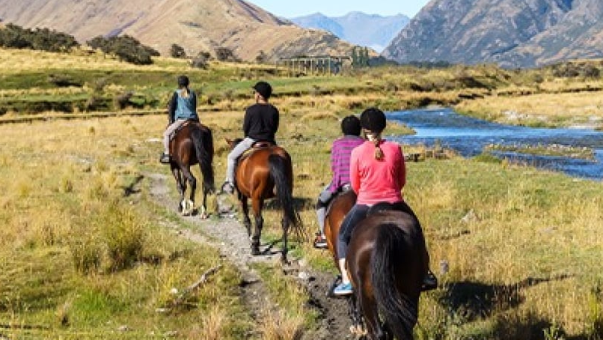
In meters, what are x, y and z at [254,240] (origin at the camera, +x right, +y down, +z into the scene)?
(-1.01, 1.52, 15.08)

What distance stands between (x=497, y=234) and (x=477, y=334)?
6253mm

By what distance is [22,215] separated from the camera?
18331 millimetres

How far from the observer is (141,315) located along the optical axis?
1115 centimetres

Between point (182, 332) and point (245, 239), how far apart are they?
6.47m

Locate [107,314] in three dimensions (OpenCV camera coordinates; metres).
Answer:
(-3.08, 2.30, 11.17)

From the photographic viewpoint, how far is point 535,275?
11.9 meters

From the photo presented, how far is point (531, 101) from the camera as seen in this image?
6906 cm

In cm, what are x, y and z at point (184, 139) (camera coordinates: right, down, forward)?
(-327, -84, 1968)

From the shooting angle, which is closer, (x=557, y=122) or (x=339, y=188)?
(x=339, y=188)

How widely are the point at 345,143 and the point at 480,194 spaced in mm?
11859

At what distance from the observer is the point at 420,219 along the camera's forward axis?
16958 mm

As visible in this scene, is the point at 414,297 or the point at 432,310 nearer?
the point at 414,297

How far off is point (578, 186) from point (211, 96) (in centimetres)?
5300

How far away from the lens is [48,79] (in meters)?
79.9

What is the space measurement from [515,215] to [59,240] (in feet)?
36.4

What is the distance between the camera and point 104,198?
2167 centimetres

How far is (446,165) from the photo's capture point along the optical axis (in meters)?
27.9

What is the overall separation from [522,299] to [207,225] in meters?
10.0

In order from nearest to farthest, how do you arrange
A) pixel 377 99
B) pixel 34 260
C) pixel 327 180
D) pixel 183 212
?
pixel 34 260 < pixel 183 212 < pixel 327 180 < pixel 377 99

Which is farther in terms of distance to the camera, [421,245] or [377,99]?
[377,99]

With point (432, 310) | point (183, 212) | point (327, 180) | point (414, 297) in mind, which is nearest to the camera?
point (414, 297)

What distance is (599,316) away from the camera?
9.18m
